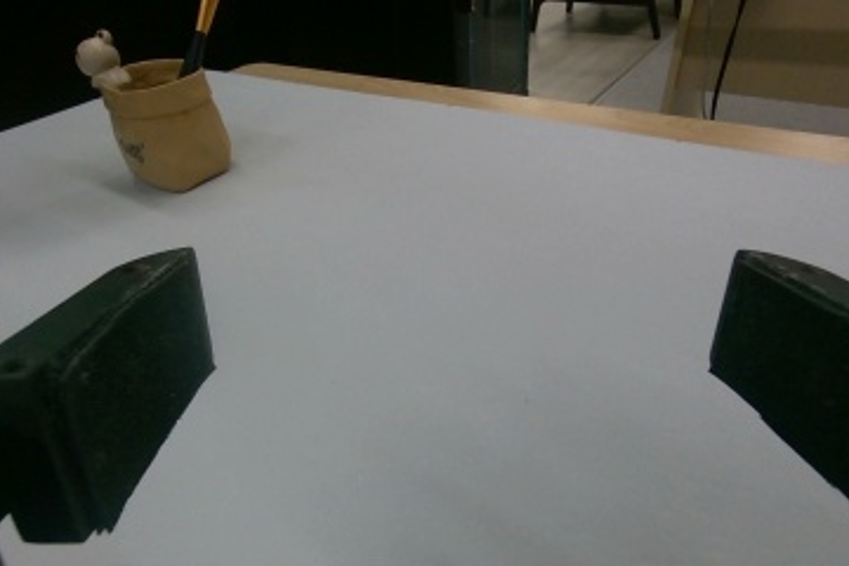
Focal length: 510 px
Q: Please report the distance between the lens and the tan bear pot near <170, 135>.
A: 35.7 cm.
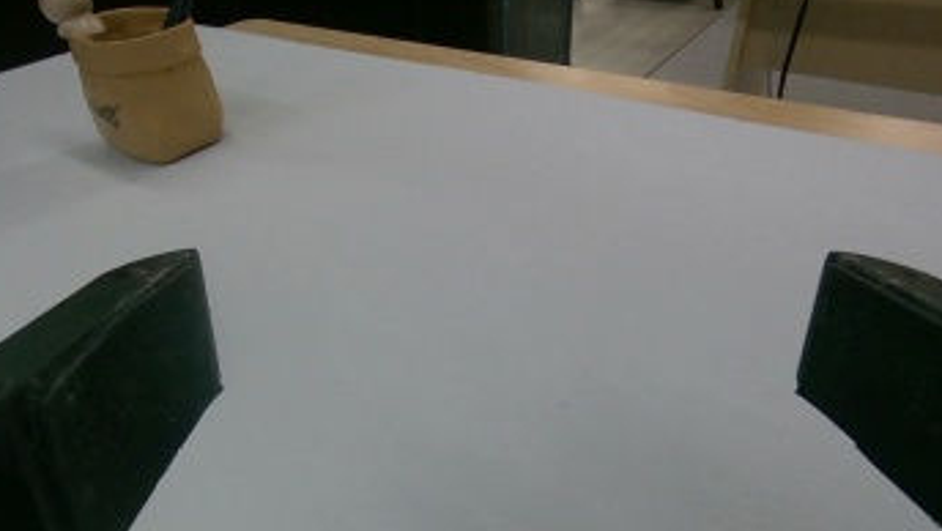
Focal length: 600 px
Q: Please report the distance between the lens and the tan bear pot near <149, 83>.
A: 34.8 cm.
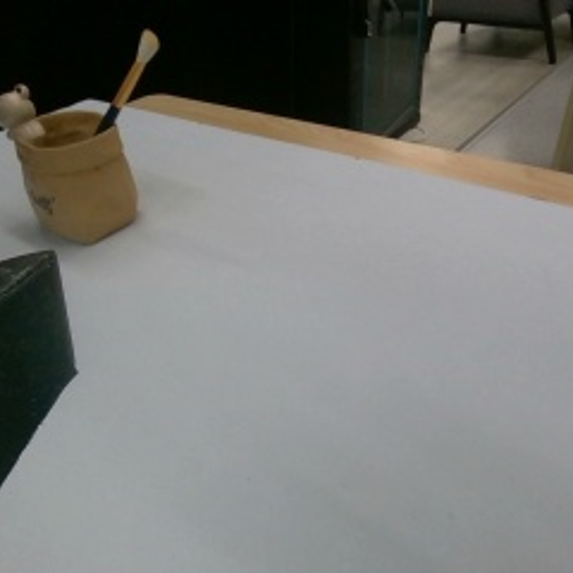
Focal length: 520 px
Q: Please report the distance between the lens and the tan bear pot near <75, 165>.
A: 34.9 cm.
